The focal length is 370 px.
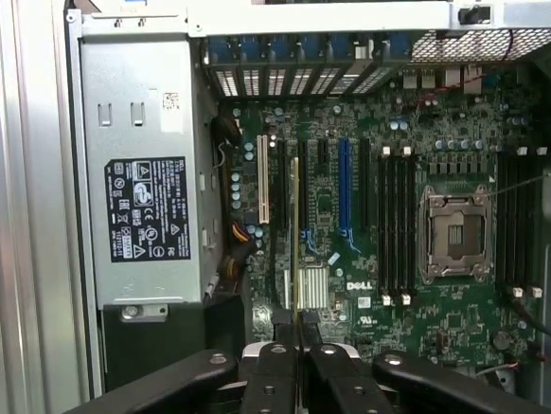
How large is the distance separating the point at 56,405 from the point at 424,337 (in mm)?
410

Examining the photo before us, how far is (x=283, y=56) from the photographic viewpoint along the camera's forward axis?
26.3cm

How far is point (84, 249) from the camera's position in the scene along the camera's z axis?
0.229 metres

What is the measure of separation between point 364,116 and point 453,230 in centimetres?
15.0

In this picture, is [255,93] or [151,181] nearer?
[151,181]

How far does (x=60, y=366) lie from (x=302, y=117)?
375mm

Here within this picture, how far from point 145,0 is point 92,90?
0.213 ft

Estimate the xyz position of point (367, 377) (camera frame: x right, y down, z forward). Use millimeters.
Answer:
(23, 42, 91)

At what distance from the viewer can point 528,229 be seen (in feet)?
1.270

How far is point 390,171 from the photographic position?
378mm

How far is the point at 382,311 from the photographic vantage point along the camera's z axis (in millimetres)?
392

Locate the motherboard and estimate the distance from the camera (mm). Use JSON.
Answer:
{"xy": [460, 328], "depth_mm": 396}

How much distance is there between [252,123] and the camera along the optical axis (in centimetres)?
37.4

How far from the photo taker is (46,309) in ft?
1.298

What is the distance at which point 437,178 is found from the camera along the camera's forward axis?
38.3 centimetres

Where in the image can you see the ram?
[294,243]

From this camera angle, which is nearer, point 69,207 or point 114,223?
point 114,223

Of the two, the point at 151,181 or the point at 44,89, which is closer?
the point at 151,181

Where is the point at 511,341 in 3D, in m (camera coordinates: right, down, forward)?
(0.249, 0.142, 0.392)
